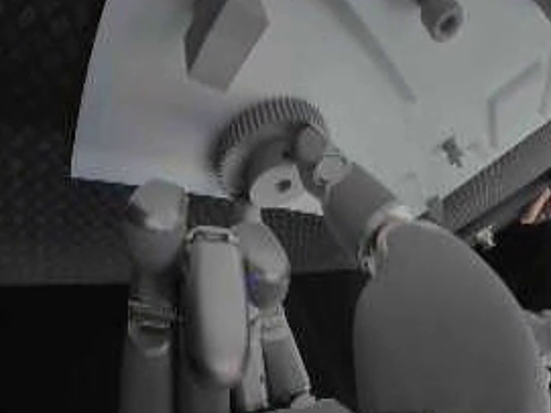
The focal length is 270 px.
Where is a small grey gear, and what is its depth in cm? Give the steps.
Pixel: (273, 119)
Edge pixels: (215, 171), (312, 104)
Span in the image = sqrt((312 - 215)^2 + (171 - 104)^2) = 118 px
Physical span: about 5.2 cm
Depth = focal length * physical span / span in the image = 270 * 5.2 / 118 = 11.9 cm
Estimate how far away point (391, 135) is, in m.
0.176
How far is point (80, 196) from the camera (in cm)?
10.9
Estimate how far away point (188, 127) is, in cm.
10.7
